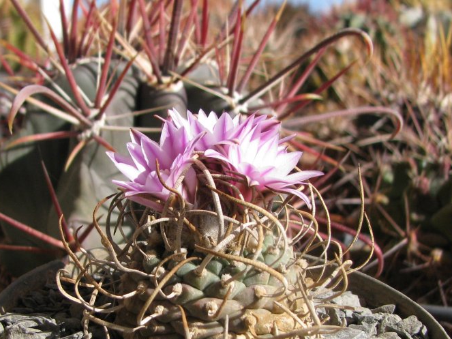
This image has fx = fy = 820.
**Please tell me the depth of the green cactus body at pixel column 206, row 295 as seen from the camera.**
185 mm

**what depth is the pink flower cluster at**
190 mm

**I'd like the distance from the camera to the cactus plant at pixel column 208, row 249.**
181 mm

